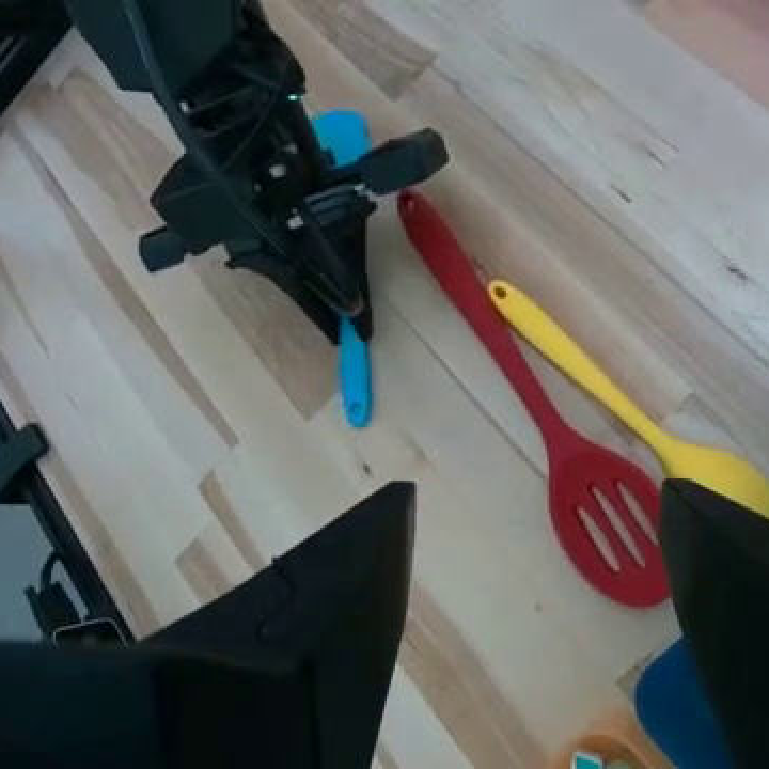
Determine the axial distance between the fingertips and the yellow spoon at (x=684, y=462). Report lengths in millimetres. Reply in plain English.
The fingertips would draw level with the yellow spoon at (x=684, y=462) after a forward move of 216 millimetres.

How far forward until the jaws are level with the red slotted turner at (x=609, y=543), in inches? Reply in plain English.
The fingertips would draw level with the red slotted turner at (x=609, y=543) after a forward move of 8.2 inches.

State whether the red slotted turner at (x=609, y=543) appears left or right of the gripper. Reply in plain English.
To bring the tool in line with the red slotted turner at (x=609, y=543), nudge it right.

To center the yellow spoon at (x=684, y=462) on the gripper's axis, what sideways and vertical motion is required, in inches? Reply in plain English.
To center the yellow spoon at (x=684, y=462) on the tool axis, the gripper moves 3.7 inches to the right and 4.0 inches down.

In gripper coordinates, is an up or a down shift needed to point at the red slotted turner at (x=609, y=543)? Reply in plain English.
For pointing at the red slotted turner at (x=609, y=543), the required vertical shift in the gripper's frame is down.

